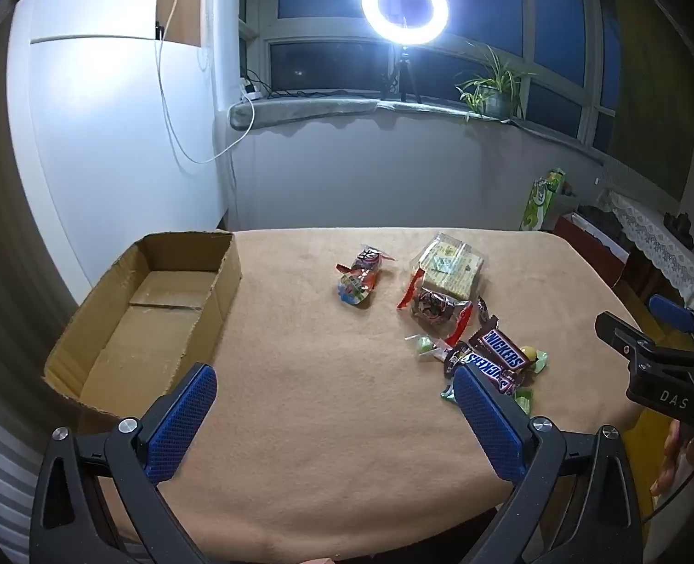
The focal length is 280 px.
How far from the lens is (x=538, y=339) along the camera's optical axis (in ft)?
0.949

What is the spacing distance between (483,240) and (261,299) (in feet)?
1.267

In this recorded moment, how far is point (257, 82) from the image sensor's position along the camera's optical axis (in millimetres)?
917

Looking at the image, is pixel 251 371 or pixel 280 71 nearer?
pixel 251 371

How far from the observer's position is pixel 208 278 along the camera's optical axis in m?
0.351

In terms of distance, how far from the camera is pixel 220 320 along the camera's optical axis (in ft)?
0.929

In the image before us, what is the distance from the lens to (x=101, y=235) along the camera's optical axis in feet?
0.857

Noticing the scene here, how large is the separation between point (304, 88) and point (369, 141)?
0.848 metres

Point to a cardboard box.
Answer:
[156,308]

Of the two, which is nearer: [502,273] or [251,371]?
[251,371]

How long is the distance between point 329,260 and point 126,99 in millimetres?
416

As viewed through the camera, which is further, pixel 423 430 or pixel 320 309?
pixel 320 309

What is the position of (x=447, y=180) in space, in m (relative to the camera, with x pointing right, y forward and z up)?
(0.333, 0.846, 0.333)

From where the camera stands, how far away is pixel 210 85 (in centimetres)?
56.3

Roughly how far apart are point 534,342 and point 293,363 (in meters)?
0.285

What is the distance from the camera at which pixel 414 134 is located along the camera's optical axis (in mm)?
746

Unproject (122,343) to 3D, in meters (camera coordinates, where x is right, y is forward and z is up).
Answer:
(-0.268, 0.254, -0.075)

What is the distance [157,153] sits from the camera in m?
0.387
